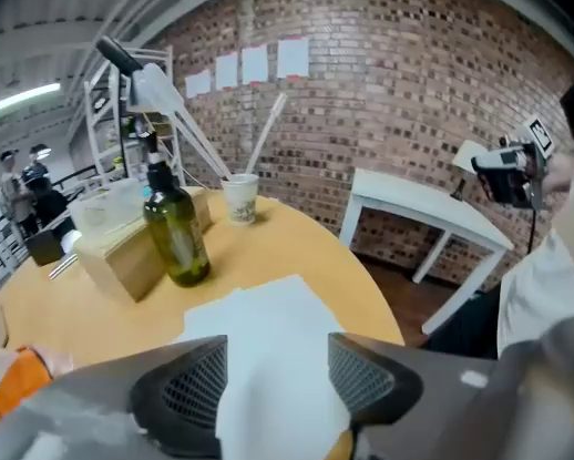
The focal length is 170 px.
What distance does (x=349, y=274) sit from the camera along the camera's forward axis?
0.237m

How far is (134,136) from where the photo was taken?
1.201 meters

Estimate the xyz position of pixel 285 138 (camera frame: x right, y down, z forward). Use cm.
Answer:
(-0.4, -69.5, 120.3)

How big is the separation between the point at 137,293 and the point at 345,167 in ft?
4.185

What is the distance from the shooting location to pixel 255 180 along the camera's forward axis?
1.034 ft

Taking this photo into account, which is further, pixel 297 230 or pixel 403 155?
pixel 403 155

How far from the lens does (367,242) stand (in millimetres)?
1344

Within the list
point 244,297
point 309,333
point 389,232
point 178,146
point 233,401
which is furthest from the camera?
point 178,146

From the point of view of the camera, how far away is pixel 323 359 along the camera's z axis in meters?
0.129

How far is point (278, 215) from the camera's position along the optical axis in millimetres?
404

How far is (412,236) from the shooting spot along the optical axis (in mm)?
1164

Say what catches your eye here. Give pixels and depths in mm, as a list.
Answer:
- tissue (269,327): 156 mm

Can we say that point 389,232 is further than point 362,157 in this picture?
Yes

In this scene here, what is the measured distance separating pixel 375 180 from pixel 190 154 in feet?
5.737

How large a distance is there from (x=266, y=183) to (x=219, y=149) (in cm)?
56.6

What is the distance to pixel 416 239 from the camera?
45.83 inches

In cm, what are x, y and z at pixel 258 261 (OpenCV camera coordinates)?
(-4.4, 4.9, 25.7)

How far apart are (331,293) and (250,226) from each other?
218 millimetres
